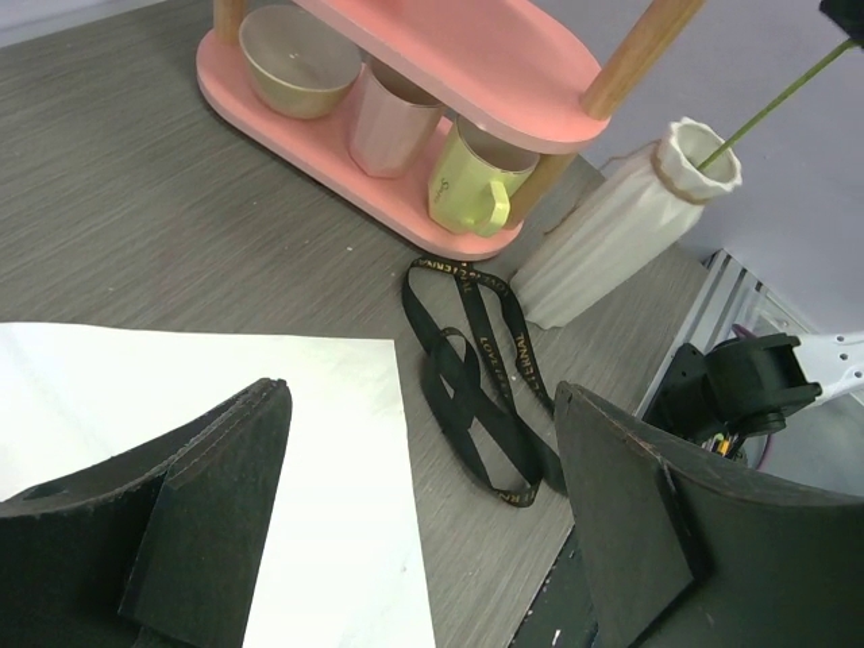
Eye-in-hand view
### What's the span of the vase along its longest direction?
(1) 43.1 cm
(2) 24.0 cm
(2) 24.0 cm

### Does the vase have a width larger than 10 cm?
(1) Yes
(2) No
(2) No

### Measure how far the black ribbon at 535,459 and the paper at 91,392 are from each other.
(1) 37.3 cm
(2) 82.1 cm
(1) 37.3 cm

